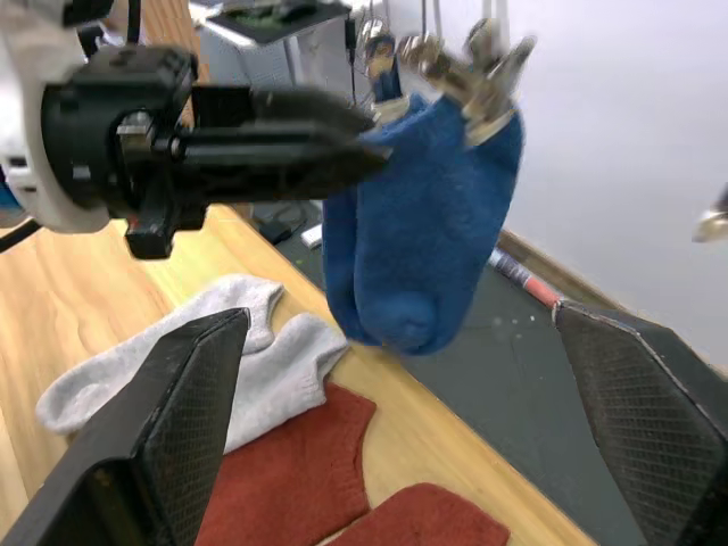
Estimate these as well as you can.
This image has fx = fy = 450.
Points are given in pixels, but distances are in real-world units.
Q1. What is the direct line distance between pixel (35,446) and pixel (149,427)?
A1. 33.2 cm.

Q2. i need the depth for pixel (9,241)
A2. 19.7 cm.

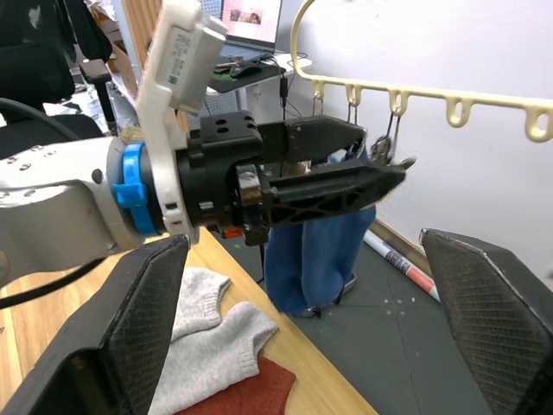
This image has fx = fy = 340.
Q3. What is the direct line distance between pixel (9,233) and pixel (248,400)?
A3. 24.7 cm.

Q4. i need the depth for pixel (477,296)
A4. 7.7 cm.

